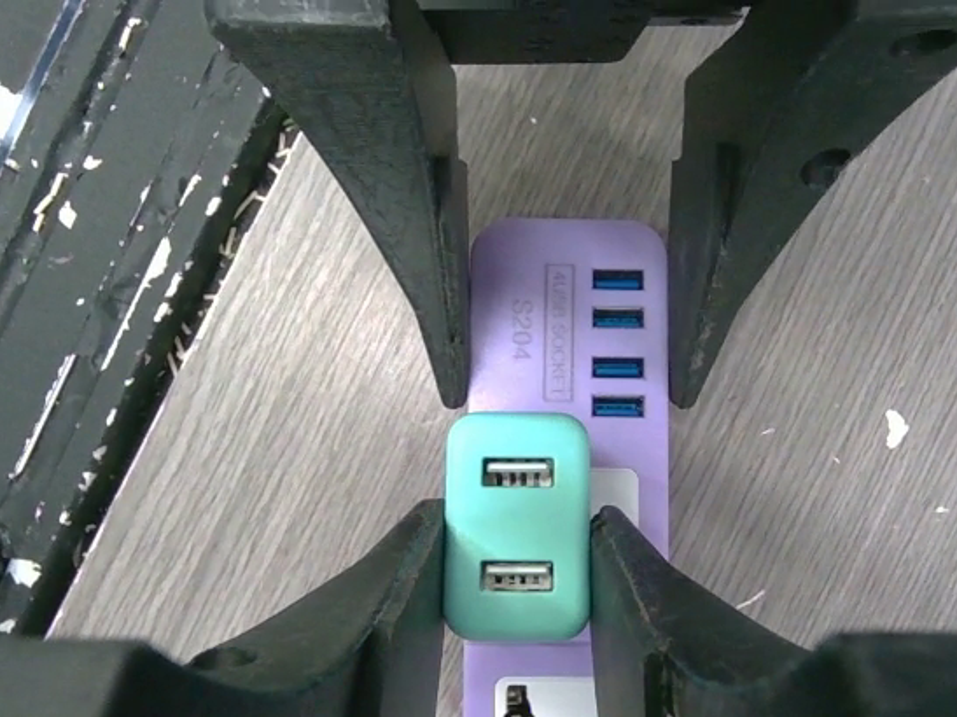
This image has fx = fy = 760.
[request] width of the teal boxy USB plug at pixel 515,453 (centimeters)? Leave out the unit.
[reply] 2.4
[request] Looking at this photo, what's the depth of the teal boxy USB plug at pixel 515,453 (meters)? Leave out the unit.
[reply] 0.133
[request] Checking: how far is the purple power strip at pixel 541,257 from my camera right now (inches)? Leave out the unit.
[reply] 7.2
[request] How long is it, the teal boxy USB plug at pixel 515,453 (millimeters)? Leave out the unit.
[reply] 39
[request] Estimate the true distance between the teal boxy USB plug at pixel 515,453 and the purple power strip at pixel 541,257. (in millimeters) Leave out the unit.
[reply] 68
